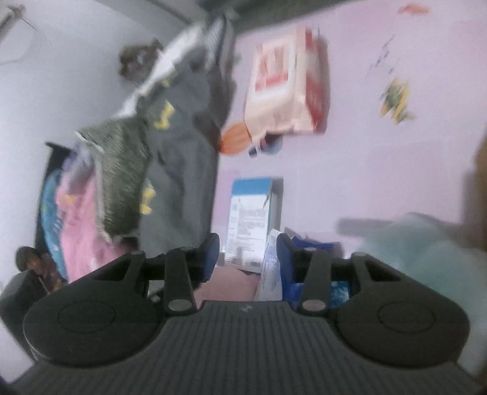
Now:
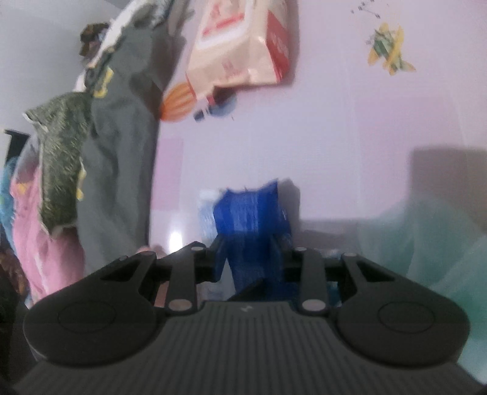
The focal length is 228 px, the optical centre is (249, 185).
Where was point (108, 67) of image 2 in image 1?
[167, 101]
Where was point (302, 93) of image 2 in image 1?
[332, 139]
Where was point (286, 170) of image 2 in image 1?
[320, 197]
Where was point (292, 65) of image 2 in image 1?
[325, 115]
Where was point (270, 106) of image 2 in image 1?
[309, 149]
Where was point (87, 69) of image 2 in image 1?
[138, 96]
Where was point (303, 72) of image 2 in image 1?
[333, 122]
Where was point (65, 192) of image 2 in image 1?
[126, 207]
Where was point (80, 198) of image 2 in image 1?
[146, 213]
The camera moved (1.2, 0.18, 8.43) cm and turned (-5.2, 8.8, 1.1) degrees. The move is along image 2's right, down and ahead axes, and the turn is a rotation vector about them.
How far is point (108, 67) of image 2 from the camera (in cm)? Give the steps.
In image 1: (167, 101)
Lens distortion: too large to triangulate
Depth by eye ≈ 33.4 cm
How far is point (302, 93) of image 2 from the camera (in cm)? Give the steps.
In image 1: (332, 139)
Lens distortion: too large to triangulate
Depth by eye ≈ 21.1 cm
